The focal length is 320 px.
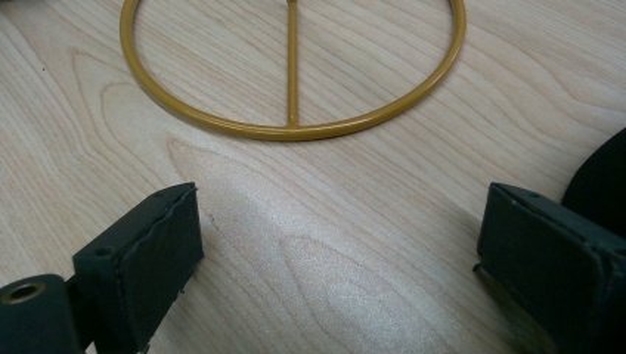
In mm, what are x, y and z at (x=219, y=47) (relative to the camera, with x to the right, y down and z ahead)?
(-41, -57, 141)

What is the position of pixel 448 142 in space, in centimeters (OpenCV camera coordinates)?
(4.9, -1.3, 11.6)

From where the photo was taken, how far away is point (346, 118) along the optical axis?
0.399ft

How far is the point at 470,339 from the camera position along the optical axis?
3.39 inches

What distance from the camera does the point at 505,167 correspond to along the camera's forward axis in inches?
4.40

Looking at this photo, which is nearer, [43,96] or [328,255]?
[328,255]

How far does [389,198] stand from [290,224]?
0.110 ft

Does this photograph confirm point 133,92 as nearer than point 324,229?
No

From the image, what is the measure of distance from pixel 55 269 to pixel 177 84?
3.04 inches

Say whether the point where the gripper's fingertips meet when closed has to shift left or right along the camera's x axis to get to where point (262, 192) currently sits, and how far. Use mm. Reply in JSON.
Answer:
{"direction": "left", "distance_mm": 26}

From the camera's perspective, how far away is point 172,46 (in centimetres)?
14.1

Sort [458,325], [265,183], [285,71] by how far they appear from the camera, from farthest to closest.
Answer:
[285,71] → [265,183] → [458,325]

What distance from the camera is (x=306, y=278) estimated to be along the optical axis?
9.4 cm

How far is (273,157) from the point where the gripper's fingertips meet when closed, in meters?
0.026

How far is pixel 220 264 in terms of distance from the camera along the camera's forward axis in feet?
0.314

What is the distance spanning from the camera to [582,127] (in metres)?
0.120

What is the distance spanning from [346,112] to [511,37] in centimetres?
8.8

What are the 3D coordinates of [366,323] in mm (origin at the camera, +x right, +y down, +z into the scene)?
(15, 41, 88)

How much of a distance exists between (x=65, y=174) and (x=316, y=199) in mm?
88

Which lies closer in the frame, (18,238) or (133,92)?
(18,238)

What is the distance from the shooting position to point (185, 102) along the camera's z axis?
12.6 centimetres

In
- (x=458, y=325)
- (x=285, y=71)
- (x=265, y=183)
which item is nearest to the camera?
(x=458, y=325)

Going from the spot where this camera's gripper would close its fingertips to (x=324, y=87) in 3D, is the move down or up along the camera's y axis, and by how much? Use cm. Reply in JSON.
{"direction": "up", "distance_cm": 4.2}

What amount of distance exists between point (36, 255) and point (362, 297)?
9.9cm

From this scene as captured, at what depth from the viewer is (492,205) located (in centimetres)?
7.9

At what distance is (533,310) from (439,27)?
126 millimetres

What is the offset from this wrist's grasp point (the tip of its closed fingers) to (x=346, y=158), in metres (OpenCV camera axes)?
(0.003, -0.013, 0.001)
